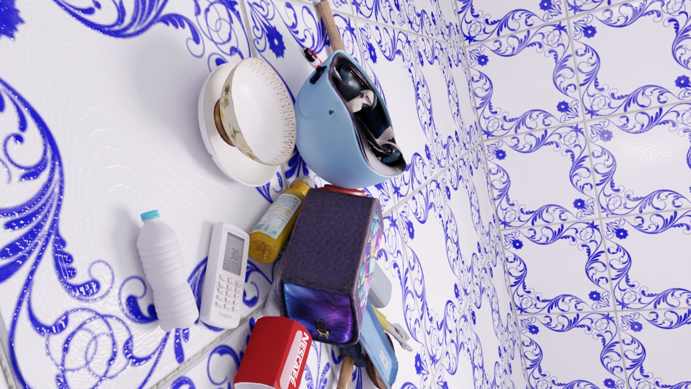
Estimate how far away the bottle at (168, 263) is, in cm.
56.1
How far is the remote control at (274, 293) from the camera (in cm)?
78.8
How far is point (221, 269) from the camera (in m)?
0.651
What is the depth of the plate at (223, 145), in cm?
73.0
